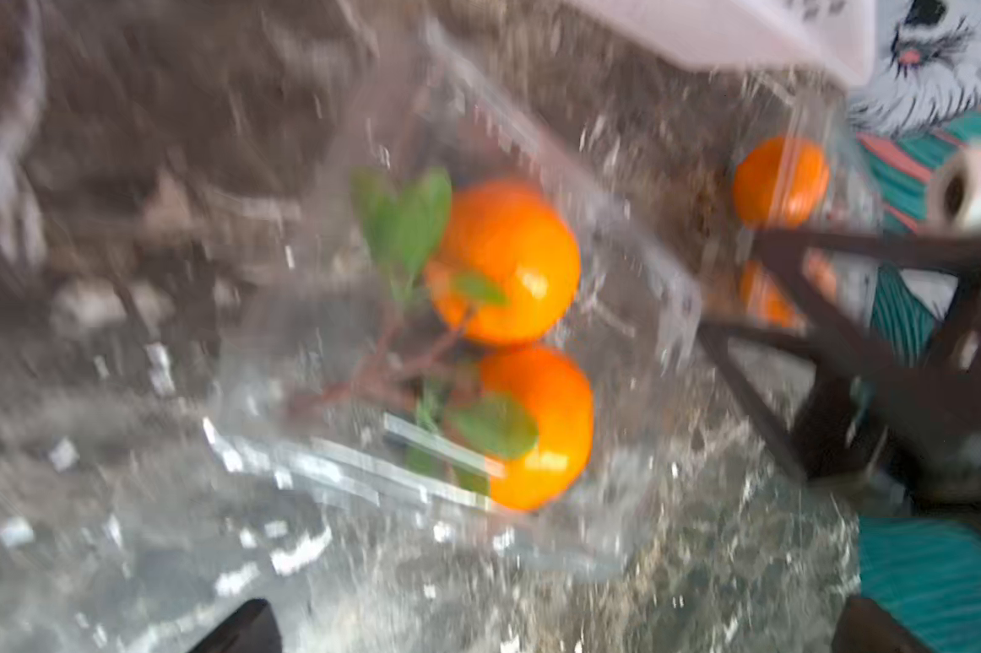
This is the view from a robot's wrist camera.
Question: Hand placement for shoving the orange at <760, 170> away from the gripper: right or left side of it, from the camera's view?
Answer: Left

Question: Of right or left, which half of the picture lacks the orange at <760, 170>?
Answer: Left

